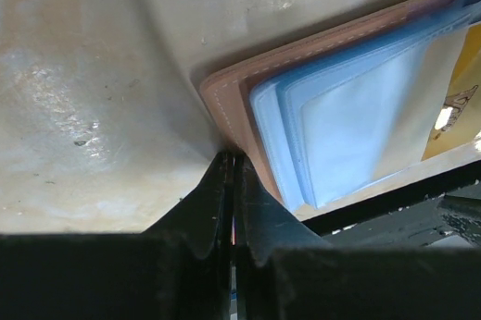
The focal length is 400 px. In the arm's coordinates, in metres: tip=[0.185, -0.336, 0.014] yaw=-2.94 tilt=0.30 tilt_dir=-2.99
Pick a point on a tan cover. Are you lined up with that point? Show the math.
Tan cover: at (226, 88)
Spot straight below the gripper: (229, 159)
Error right in the picture ~ -0.003 m
Error up in the picture ~ 0.046 m
Picture right, in the arm's axes = (cos(yaw), sin(yaw)) = (cos(-2.94), sin(-2.94)) = (-0.980, -0.200)
Picture up, in the arm's axes = (-sin(yaw), cos(yaw)) = (0.200, -0.980)
Move = error right * picture right + error up * picture up = -0.003 * (-0.980, -0.200) + 0.046 * (0.200, -0.980) = (0.012, -0.044) m
Target = tip + move = (0.185, -0.336) + (0.012, -0.044) = (0.197, -0.380) m
Length of the move = sqrt(0.012**2 + (-0.044)**2) = 0.046 m
Lined up (within 0.02 m)? 0.046 >= 0.02, so no
